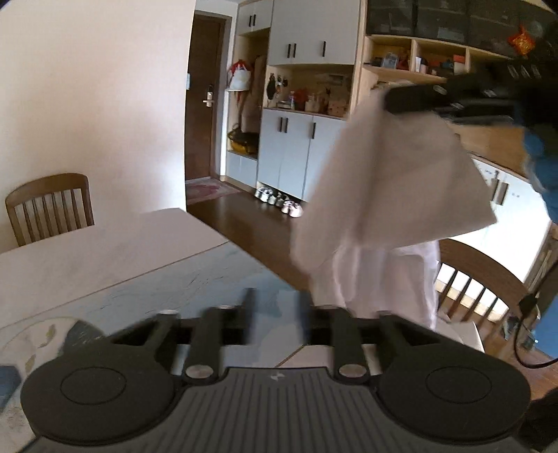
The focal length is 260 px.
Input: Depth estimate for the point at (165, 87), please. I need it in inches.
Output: 42.3 in
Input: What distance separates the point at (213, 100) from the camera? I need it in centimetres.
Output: 272.3 cm
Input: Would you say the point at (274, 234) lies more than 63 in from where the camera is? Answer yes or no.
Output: Yes
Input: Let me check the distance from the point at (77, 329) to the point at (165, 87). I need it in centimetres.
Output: 117.9 cm
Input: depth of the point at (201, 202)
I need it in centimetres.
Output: 247.8 cm
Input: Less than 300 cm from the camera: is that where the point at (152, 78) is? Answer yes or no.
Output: Yes
